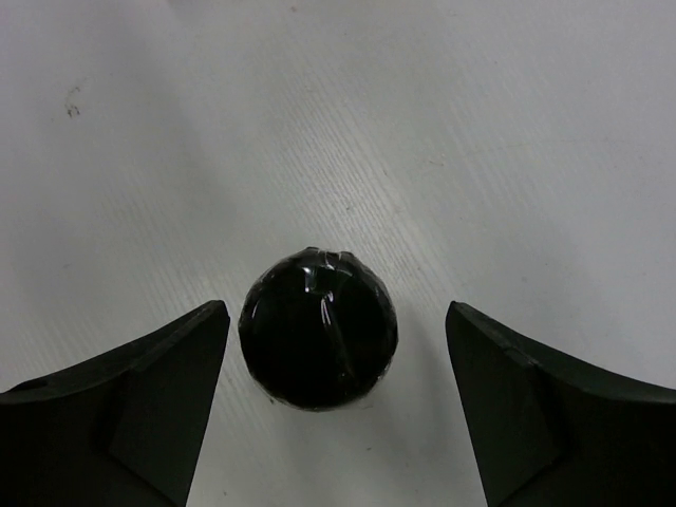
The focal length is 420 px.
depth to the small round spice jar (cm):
10.1
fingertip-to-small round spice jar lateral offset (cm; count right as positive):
-0.4
